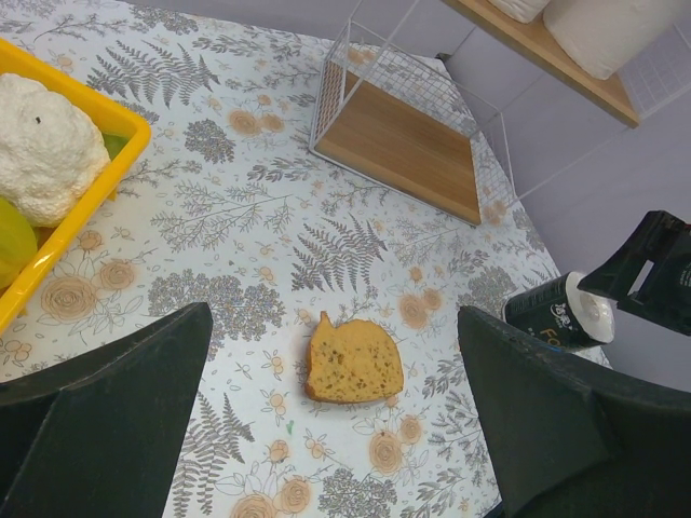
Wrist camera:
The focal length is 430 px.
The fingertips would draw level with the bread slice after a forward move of 11.5 cm.
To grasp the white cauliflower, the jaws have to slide left.
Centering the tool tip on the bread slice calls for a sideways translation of 1.7 cm to the right.
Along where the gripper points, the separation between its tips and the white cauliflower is 17.2 cm.
